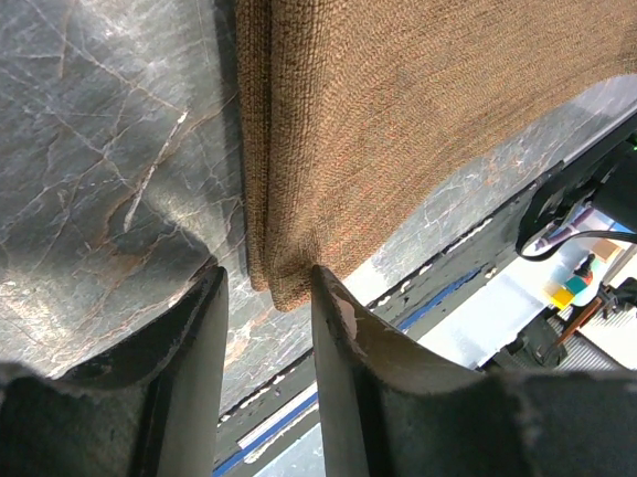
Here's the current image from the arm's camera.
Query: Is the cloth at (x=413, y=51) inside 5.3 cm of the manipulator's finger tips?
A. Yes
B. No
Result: B
